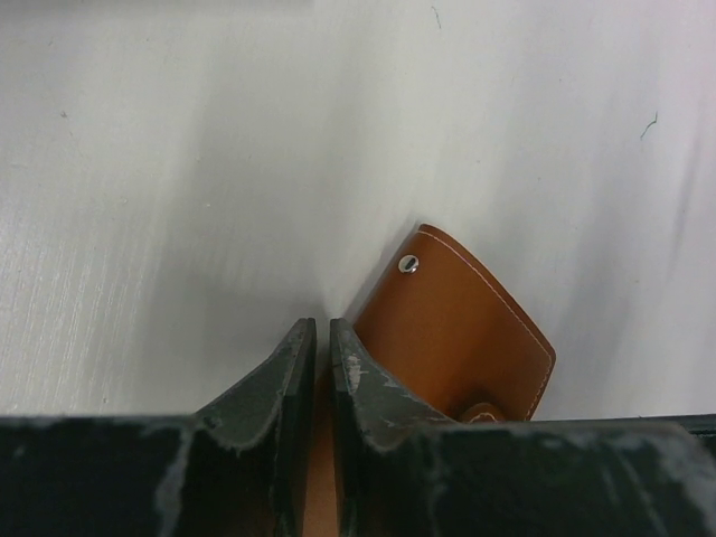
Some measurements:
Find the distance between the point at 141,227 and the camera. No need to be exact. Maybe 13 centimetres.
Is the point at 232,87 more in the foreground than the point at 422,157? yes
Okay, the point at 463,198 versus the point at 94,368: which one's closer to the camera? The point at 94,368 is nearer the lens.
